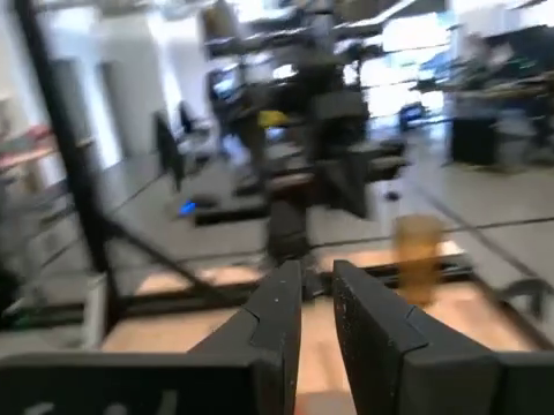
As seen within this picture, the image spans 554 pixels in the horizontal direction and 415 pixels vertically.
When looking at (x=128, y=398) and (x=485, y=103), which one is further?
(x=485, y=103)

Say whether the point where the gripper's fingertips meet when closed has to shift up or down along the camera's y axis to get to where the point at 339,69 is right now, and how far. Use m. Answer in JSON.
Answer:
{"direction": "up", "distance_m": 0.183}

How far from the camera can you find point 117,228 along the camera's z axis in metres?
0.712

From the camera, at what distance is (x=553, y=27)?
409.0 cm

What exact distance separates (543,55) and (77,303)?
5227 millimetres

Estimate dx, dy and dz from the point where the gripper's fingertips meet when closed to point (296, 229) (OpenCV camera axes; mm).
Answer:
(24, 24, 611)

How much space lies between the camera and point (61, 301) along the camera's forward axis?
0.856 metres

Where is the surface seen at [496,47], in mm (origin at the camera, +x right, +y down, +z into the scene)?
(2644, -1920, 4429)

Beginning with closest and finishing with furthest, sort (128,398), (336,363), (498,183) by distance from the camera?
(128,398)
(336,363)
(498,183)

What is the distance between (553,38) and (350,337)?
543.2 cm

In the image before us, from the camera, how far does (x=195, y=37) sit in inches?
190.98

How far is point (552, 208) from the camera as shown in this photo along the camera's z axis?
305.5cm

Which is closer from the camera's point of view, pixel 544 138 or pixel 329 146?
pixel 329 146

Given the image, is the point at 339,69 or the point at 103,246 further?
the point at 103,246

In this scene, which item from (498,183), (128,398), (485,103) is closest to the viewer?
(128,398)

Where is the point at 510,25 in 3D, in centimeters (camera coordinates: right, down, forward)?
(275.8, -214.3, 433.9)

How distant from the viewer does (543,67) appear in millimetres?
4226

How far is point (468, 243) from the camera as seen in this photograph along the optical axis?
8.825ft

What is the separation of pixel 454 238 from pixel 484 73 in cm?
284.7

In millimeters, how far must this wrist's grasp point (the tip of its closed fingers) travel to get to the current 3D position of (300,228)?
614

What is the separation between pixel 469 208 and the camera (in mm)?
3292

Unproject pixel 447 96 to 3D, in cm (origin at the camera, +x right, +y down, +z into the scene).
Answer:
(221.1, -144.3, 481.3)

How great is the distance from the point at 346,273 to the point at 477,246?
2918mm

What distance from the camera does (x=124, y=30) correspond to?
15.240 feet

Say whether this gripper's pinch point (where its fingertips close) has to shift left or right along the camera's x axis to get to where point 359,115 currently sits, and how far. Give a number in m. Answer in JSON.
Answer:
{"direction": "right", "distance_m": 0.081}

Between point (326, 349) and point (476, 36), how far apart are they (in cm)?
511.3

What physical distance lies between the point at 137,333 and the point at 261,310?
2.435 feet
